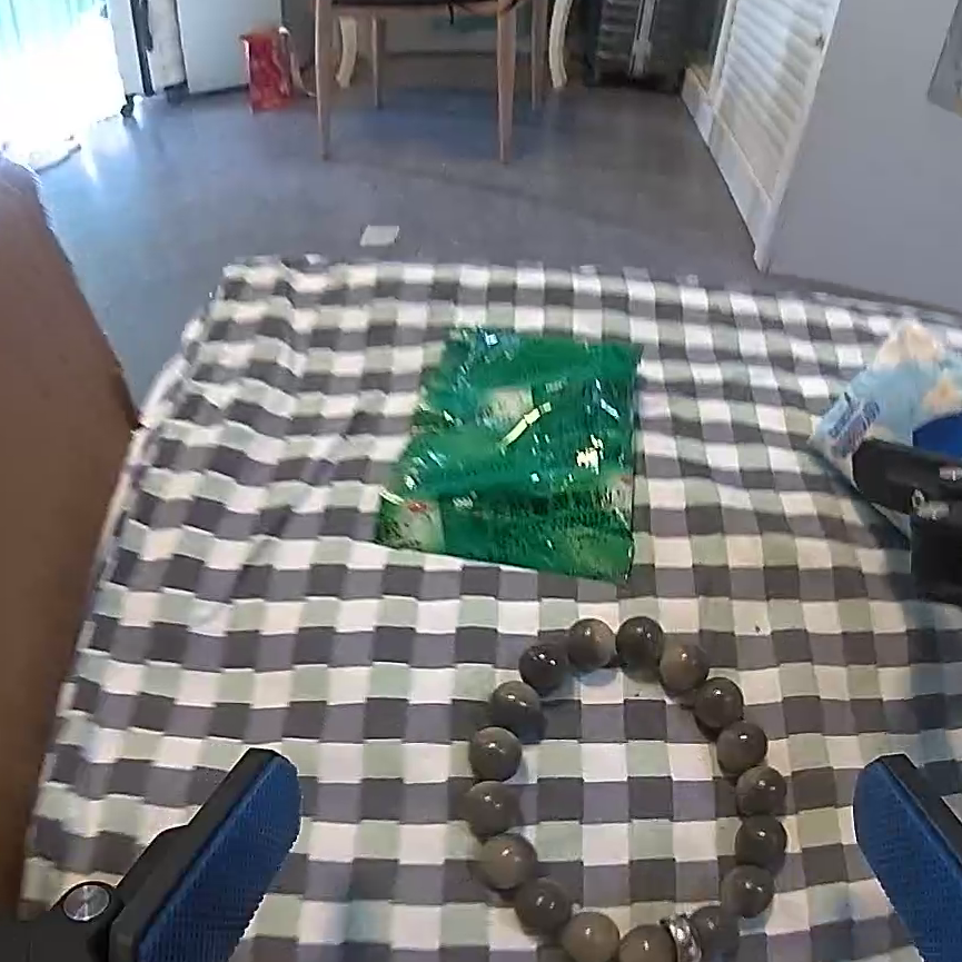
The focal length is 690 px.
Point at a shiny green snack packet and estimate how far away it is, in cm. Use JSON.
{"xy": [512, 468], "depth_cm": 18.1}
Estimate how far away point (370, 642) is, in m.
0.162
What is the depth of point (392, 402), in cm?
20.6
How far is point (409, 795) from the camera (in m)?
0.142
